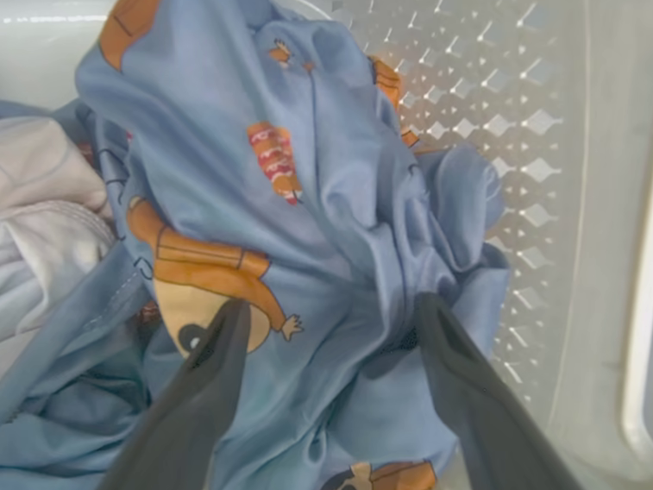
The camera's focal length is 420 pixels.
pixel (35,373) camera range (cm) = 11.7
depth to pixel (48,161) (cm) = 13.1
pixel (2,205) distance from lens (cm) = 12.3
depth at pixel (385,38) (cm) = 20.0
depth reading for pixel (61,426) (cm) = 12.2
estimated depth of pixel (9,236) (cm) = 11.3
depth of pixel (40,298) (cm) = 11.7
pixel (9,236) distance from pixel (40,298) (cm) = 1.8
